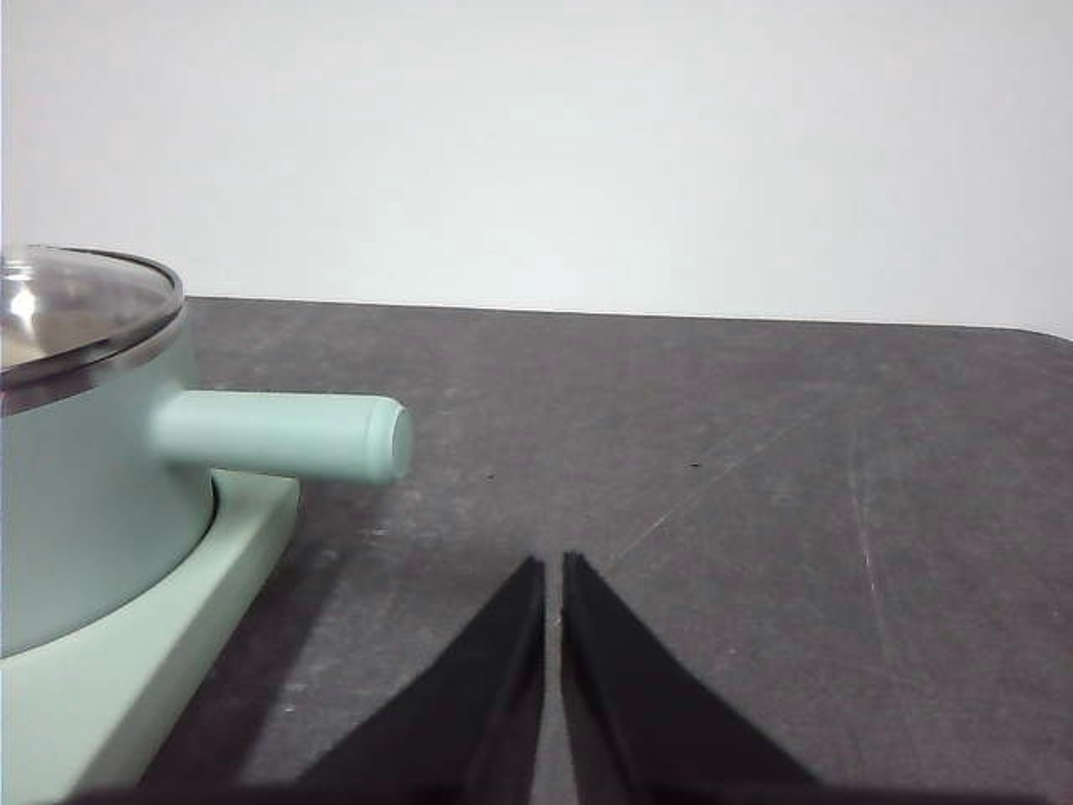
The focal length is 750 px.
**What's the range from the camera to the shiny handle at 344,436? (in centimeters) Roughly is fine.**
25 cm

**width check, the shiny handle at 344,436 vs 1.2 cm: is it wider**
yep

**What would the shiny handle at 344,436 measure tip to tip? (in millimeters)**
86 mm

